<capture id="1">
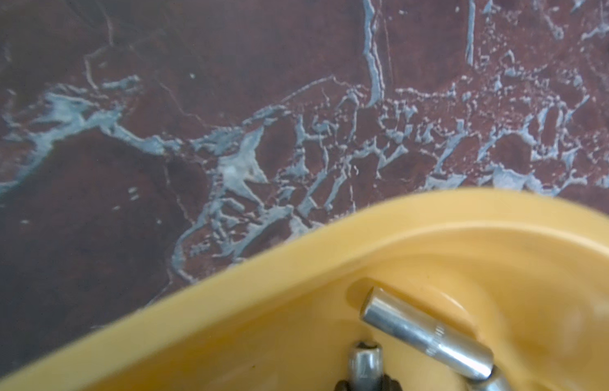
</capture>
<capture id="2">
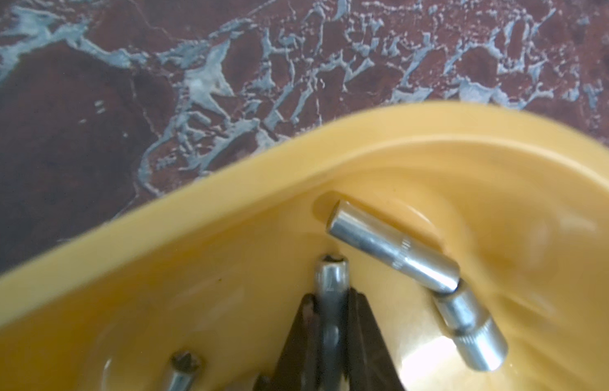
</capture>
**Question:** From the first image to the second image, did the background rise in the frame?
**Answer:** yes

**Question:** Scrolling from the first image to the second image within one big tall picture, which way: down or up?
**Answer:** down

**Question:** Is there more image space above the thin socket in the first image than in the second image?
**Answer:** yes

